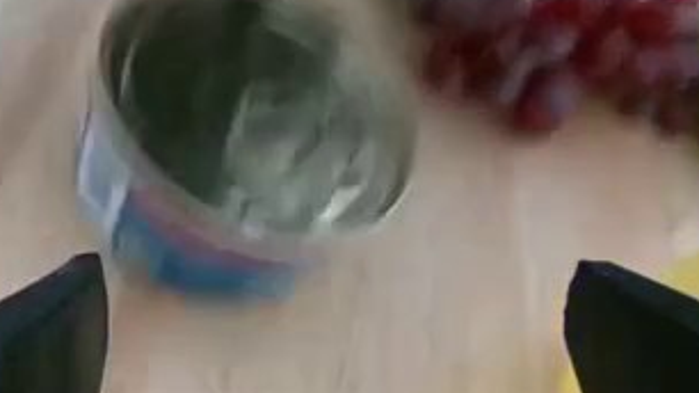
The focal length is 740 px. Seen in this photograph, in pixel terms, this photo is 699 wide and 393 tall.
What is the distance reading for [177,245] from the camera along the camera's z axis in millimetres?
171

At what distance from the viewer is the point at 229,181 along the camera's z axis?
167 mm

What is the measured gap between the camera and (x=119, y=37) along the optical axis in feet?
0.54

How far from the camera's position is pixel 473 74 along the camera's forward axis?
27.0cm

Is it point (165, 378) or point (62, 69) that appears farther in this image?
point (62, 69)

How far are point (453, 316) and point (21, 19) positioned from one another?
0.517 ft

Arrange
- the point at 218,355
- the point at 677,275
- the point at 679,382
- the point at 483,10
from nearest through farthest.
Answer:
1. the point at 679,382
2. the point at 218,355
3. the point at 677,275
4. the point at 483,10

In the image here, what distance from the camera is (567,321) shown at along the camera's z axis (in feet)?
0.36

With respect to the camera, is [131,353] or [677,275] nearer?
[131,353]

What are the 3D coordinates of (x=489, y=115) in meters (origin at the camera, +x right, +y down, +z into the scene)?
(0.052, -0.031, 0.288)

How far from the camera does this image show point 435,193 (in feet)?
0.83

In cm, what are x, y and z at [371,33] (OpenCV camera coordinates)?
(0.7, -6.2, 27.8)

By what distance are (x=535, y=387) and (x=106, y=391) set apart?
0.430 ft

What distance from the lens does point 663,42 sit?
28.9 cm

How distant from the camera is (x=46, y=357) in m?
0.08

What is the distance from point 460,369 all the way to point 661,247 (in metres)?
0.12

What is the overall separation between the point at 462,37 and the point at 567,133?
0.227ft
